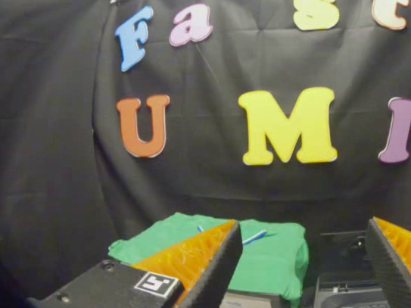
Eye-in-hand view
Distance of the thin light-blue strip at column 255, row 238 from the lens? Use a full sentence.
The distance from the camera to the thin light-blue strip at column 255, row 238 comes out to 54.8 cm.

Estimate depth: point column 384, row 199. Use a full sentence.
Point column 384, row 199 lies at roughly 75.3 cm from the camera.

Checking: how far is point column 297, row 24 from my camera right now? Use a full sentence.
The z-distance from the camera to point column 297, row 24 is 73.3 cm.

